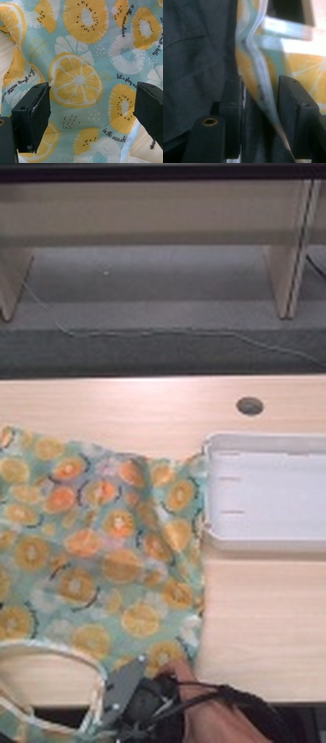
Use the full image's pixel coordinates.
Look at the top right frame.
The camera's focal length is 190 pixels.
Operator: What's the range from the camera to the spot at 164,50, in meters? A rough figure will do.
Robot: about 0.15m
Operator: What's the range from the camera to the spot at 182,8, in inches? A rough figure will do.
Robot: about 7in
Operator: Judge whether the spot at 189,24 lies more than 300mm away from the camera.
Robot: no
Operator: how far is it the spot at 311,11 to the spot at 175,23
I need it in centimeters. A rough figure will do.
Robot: about 11cm
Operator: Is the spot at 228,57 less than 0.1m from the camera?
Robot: no
